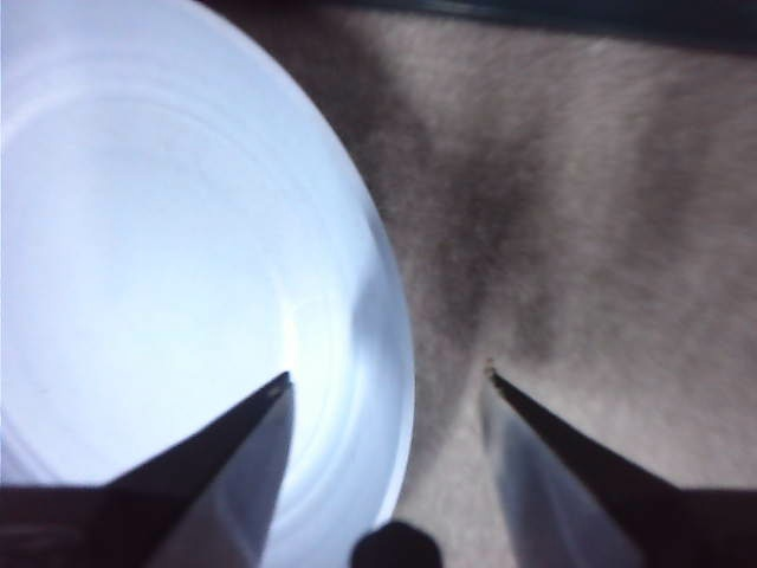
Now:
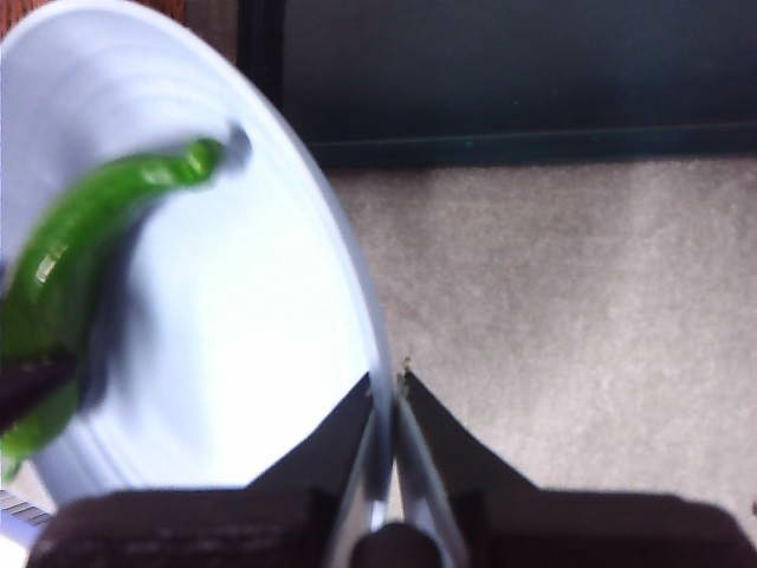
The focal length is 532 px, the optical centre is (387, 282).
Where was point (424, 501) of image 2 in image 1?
on the gripper
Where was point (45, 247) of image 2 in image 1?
out of view
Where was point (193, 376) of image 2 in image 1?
out of view
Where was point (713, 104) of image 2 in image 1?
out of view
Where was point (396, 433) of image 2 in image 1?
on the gripper
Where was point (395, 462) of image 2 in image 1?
on the gripper
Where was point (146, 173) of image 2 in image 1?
out of view
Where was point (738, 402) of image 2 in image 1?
[591, 392]
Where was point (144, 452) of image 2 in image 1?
out of view
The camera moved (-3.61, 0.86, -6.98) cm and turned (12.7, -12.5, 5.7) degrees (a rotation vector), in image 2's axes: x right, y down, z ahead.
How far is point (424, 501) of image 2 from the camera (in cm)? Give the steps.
Match in image 1: it moves with the camera, so can't triangulate
Estimated depth ≈ 9.2 cm
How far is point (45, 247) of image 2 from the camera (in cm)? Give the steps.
Match in image 1: out of view, so can't triangulate
Estimated depth ≈ 17.4 cm
